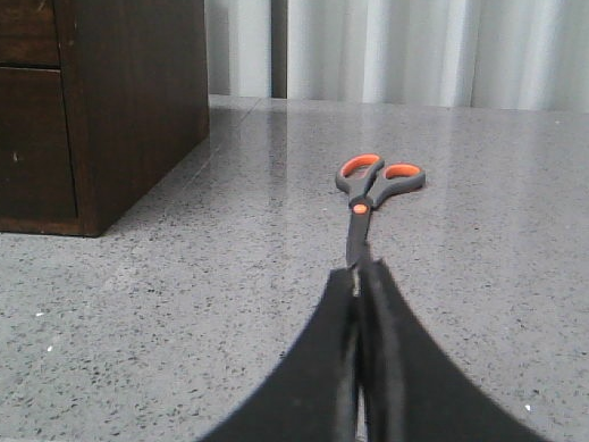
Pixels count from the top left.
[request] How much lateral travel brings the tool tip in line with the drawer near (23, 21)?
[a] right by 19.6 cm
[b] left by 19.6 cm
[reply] b
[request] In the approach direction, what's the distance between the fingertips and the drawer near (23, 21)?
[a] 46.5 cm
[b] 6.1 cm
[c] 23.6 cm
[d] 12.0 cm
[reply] c
